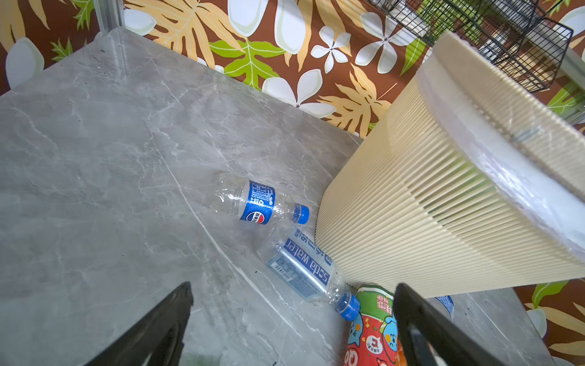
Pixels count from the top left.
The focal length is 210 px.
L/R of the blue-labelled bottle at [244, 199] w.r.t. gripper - Left.
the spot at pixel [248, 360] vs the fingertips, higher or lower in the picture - Lower.
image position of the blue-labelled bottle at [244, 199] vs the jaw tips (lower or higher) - Higher.
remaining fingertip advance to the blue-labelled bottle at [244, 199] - 0.187 m.
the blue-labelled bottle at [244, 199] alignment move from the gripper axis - Left 0.062 m, then down 0.063 m.
